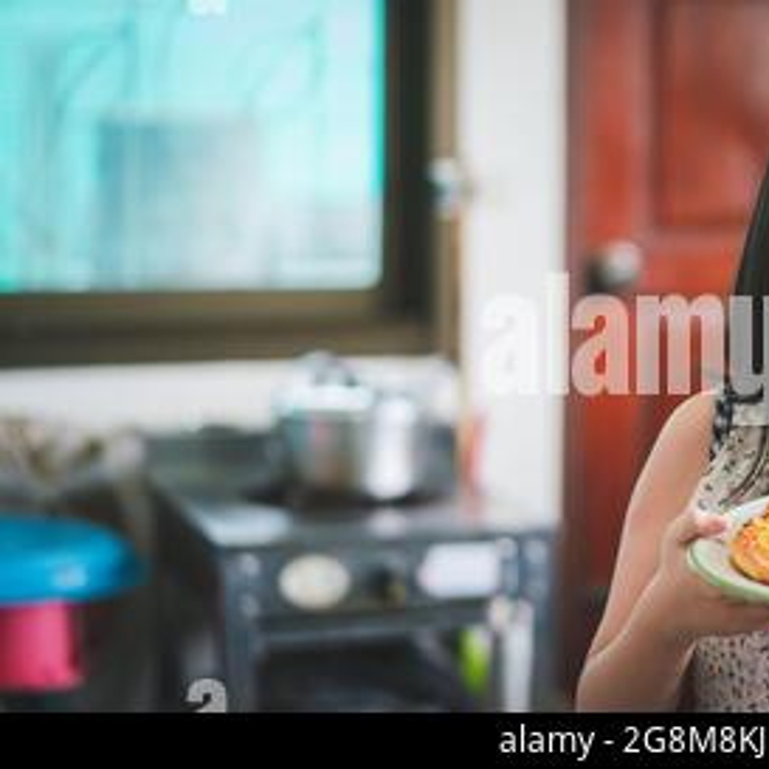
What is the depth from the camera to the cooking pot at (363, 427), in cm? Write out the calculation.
Edges: (274, 426), (454, 426)
Real span across the view ≈ 19.5 cm
Apparent span = 454 - 274 = 180 px
Focal length ≈ 3020 px
Depth = focal length × real span / apparent span = 3020 × 19.5 / 180 = 327.2 cm
